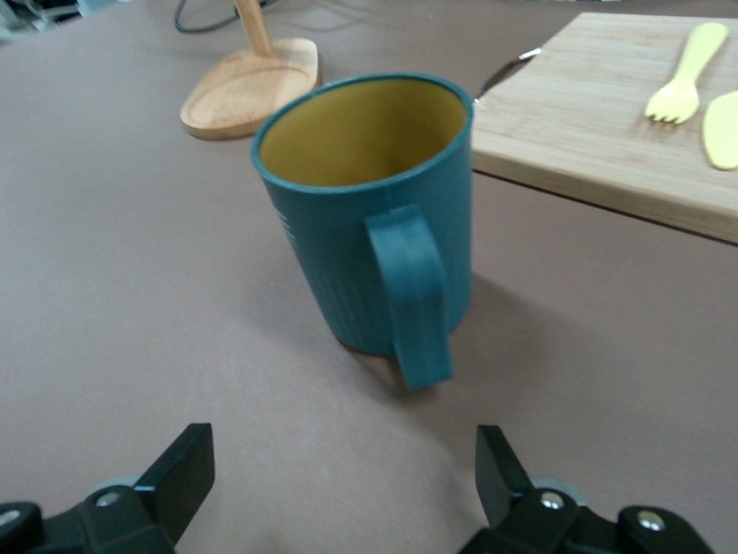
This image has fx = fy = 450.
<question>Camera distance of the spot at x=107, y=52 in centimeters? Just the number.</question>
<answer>69.6</answer>
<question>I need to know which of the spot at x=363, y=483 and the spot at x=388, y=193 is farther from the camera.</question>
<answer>spot at x=363, y=483</answer>
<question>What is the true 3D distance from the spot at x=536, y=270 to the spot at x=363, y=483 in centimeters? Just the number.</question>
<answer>13.3</answer>
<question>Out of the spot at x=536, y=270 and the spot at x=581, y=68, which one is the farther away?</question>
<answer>spot at x=581, y=68</answer>
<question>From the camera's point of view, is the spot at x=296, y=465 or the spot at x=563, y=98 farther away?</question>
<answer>spot at x=563, y=98</answer>
